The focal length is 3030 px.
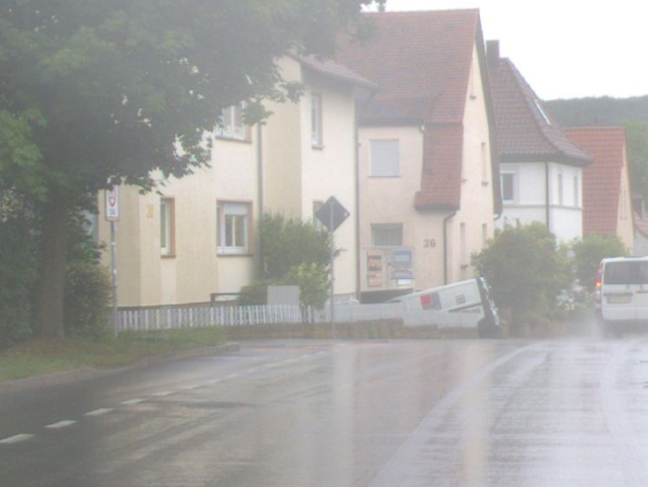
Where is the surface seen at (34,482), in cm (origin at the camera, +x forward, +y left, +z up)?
(4092, 387, -317)

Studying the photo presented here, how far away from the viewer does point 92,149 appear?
41877 mm

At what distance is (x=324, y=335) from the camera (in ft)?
198

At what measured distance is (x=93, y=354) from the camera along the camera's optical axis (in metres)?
35.9

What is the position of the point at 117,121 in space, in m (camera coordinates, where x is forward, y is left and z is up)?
(42.56, 2.88, 1.69)

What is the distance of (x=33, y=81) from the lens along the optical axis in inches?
1825

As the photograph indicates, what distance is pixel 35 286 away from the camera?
40803mm

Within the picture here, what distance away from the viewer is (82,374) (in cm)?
3394

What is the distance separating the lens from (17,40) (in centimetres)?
4140

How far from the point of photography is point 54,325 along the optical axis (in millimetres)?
41248

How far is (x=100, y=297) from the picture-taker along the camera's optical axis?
44.4 metres

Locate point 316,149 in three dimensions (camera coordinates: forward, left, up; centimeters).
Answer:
(7826, 19, 240)
